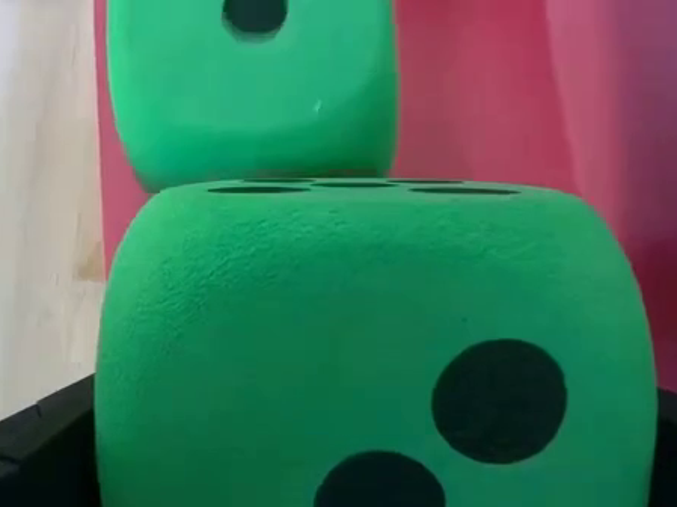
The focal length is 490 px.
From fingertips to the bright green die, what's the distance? 5.0 cm.
